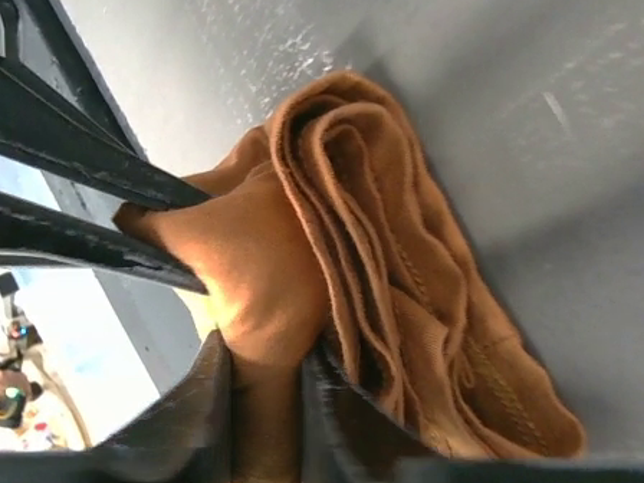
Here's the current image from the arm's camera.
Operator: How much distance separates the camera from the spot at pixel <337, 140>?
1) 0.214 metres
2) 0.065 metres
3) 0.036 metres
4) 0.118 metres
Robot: 4
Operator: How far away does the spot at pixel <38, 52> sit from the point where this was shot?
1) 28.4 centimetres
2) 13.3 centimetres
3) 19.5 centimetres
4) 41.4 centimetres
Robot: 1
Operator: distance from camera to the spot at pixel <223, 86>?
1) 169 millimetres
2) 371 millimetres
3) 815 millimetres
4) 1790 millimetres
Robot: 1
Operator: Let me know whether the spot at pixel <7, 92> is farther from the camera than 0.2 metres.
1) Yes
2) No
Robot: 2
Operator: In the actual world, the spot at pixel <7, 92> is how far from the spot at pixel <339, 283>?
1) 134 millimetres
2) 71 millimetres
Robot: 2
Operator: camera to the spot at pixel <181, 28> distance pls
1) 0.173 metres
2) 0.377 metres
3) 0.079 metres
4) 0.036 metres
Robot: 1
